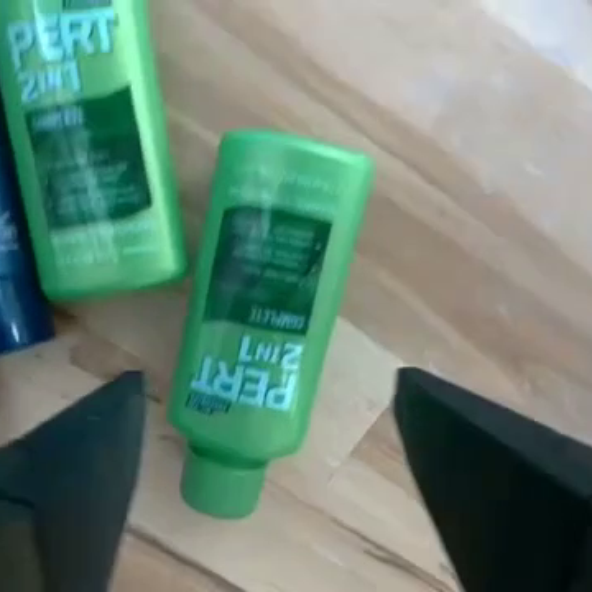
[request] What is the real-world size of the bright green tube near [293, 181] at its longest?
[reply] 9.5 cm
[request] gripper aperture needed for the bright green tube near [293, 181]?
[reply] 3.3 cm
